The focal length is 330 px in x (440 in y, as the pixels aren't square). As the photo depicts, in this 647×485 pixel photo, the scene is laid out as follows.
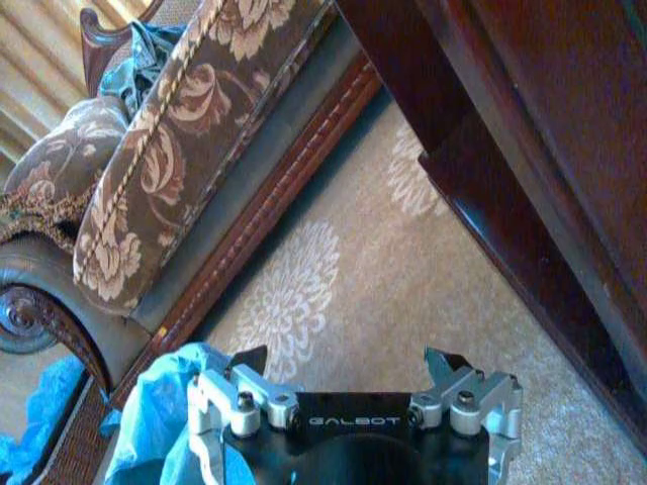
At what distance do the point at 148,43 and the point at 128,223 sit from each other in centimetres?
63.2

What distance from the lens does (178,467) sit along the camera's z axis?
0.913 ft

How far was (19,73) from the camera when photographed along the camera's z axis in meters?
2.027

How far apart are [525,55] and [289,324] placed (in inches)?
27.81

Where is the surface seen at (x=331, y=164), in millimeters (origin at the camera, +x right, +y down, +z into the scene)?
(14, -201, 1042)

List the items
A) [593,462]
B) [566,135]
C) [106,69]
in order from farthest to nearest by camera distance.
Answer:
[106,69] → [593,462] → [566,135]

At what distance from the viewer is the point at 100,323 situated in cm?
98.6

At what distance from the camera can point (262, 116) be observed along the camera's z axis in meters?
0.765

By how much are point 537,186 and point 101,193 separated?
37.04 inches

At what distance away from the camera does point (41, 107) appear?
6.947 ft

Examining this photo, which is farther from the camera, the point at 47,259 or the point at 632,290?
the point at 47,259

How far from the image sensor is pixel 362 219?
773 millimetres

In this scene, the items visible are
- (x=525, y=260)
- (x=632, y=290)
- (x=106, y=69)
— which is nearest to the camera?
(x=632, y=290)

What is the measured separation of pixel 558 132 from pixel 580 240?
0.051 metres

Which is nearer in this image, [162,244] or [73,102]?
[162,244]

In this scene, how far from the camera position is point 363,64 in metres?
0.826

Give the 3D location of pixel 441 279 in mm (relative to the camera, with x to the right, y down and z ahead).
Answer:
(183, 37, 527)

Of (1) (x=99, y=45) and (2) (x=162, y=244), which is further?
(1) (x=99, y=45)

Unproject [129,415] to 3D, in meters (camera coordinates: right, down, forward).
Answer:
(-0.258, 0.164, 0.428)

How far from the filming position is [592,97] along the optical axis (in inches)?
5.85

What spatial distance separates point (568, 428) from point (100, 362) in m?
1.202

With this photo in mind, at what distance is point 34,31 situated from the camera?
197.0 centimetres

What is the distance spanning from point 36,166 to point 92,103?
44.2 cm
